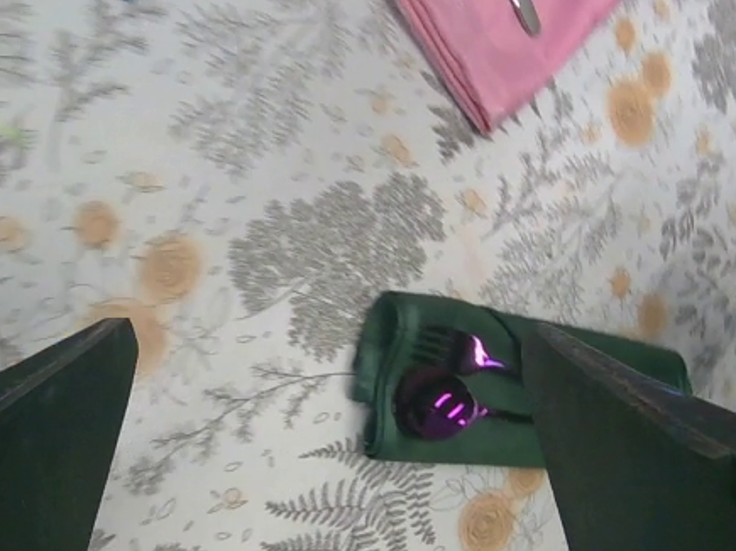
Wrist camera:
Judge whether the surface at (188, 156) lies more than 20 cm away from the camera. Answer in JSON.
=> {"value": true}
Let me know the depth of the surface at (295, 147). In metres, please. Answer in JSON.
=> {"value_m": 0.342}
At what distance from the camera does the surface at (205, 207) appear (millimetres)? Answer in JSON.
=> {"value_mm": 319}
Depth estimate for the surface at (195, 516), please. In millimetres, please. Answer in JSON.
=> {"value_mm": 315}
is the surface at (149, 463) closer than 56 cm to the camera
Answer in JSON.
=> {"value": true}
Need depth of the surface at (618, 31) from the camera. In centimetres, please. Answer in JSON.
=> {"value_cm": 46.0}
